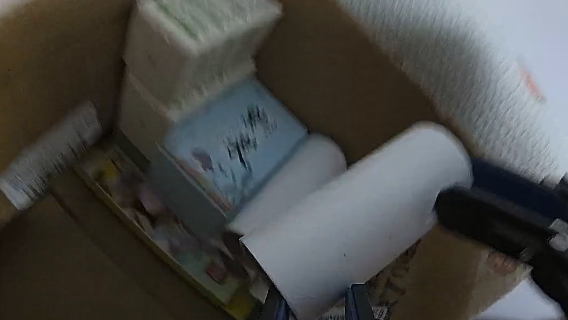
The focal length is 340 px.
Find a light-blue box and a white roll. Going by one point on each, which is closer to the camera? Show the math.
Light-blue box: at (219, 155), depth ≈ 20.9 cm
White roll: at (355, 225), depth ≈ 12.8 cm
Compare the depths: 12.8 < 20.9
Answer: white roll
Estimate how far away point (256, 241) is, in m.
0.12
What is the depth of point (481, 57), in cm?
24.0
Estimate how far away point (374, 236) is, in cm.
13.0
